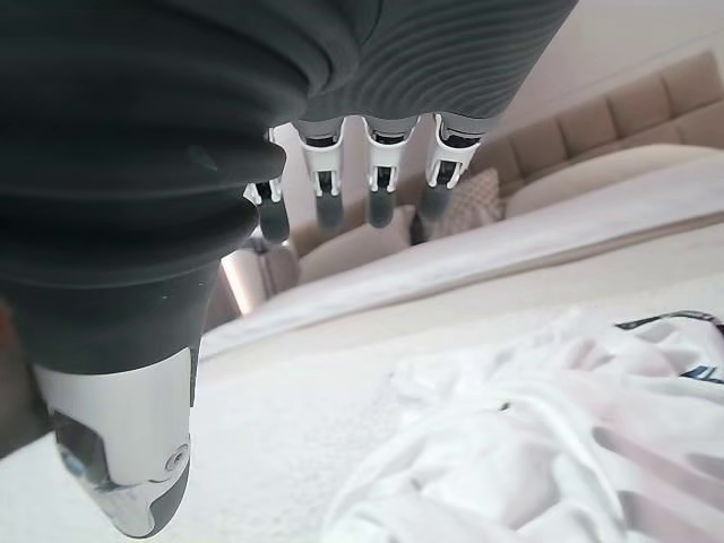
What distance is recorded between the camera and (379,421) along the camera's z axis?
39.2 cm

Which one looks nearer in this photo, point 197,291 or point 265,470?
point 197,291

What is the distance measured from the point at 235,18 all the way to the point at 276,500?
36.7 centimetres

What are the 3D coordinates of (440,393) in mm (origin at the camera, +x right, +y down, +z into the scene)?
(105, 115, 395)

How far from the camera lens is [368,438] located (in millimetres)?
366

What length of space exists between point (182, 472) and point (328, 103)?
9.3cm

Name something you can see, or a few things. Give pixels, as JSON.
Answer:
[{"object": "padded headboard", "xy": [635, 106]}, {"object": "white garment", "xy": [542, 454]}]

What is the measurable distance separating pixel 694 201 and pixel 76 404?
77.1 cm

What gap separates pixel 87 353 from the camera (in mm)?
61

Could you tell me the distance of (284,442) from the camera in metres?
0.43

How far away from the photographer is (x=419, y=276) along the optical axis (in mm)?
771

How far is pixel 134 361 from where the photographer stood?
0.07m

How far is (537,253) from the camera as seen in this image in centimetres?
63.8

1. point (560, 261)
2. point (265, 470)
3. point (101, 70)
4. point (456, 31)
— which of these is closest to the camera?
point (101, 70)

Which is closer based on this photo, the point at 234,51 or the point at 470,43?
the point at 234,51

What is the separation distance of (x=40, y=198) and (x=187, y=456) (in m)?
0.06

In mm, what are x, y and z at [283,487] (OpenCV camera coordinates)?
(-59, 190, 344)

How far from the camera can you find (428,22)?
62 mm
